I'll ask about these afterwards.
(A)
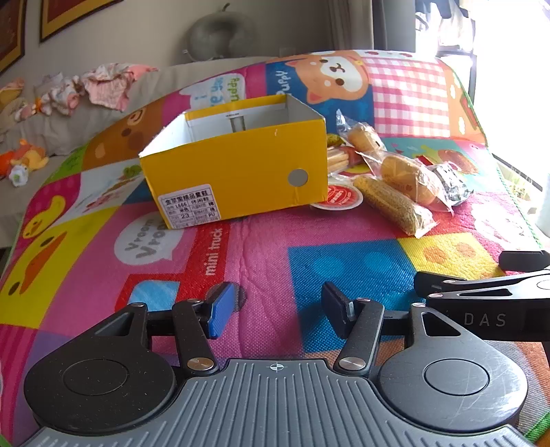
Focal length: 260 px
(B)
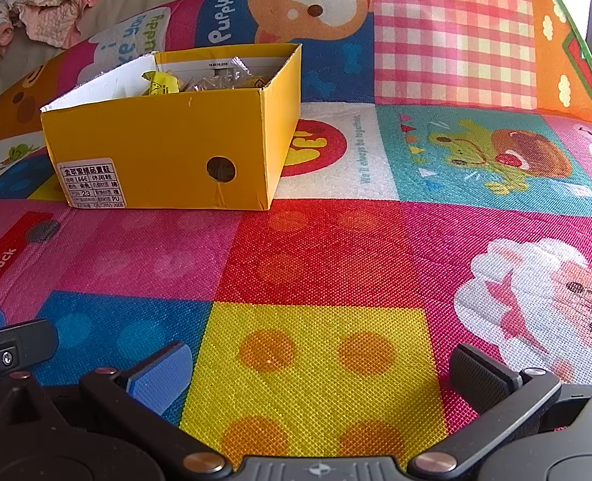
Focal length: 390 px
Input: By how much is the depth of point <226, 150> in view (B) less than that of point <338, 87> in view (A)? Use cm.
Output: 19.4 centimetres
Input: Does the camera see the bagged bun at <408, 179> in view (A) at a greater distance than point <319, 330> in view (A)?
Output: yes
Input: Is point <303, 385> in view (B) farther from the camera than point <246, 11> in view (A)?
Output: no
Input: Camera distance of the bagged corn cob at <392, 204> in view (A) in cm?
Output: 23.5 centimetres
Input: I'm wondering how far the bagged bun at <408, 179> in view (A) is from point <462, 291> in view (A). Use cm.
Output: 15.8 centimetres
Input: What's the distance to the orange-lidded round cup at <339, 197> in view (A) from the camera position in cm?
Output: 25.1 centimetres
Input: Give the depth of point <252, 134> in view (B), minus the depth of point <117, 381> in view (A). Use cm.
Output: 17.1 centimetres
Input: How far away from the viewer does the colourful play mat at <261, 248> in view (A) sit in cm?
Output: 21.1 centimetres
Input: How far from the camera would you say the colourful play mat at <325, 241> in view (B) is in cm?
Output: 22.6 centimetres
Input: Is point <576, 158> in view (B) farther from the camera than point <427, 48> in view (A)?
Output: no
